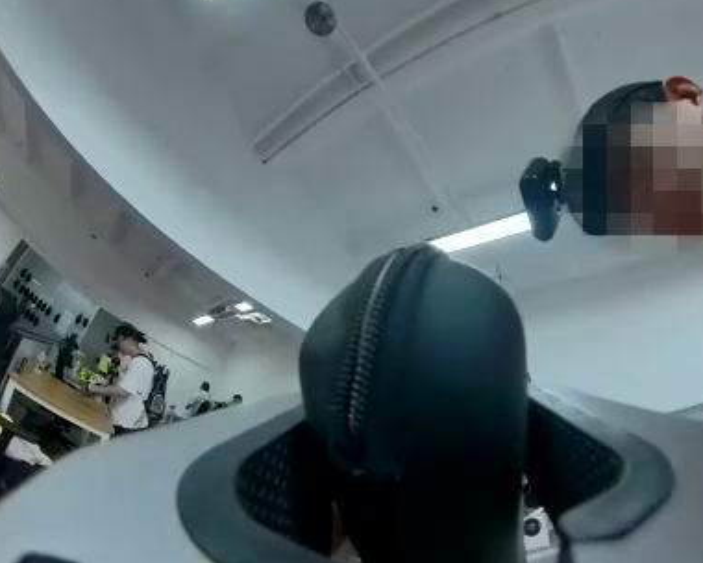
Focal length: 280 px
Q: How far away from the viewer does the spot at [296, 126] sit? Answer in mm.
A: 2424 mm.
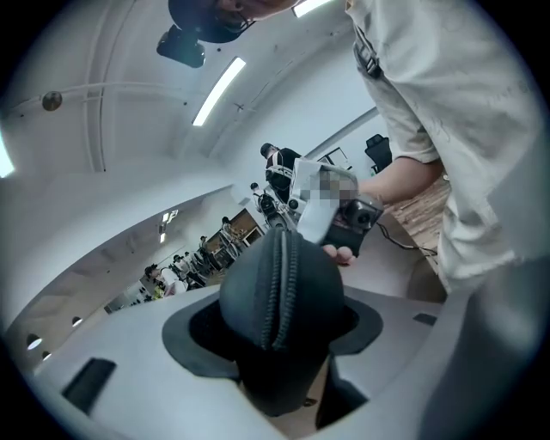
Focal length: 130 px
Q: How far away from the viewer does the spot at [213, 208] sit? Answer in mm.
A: 4583 mm.
